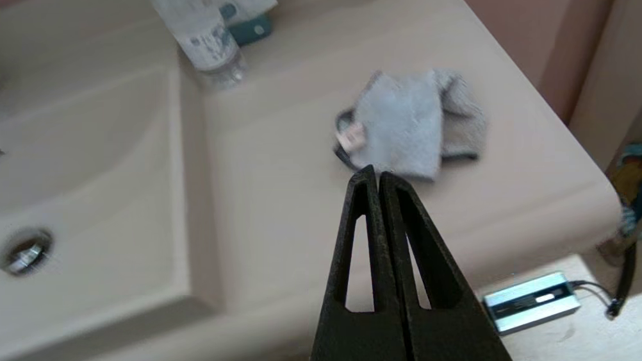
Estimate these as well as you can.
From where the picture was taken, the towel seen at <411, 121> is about 39.4cm away.
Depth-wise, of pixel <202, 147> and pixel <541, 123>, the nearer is pixel <541, 123>.
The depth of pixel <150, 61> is 55.7cm.
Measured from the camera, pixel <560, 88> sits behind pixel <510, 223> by 57.6cm.
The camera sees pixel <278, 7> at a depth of 62.6cm.
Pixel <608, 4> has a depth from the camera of 77.0cm.
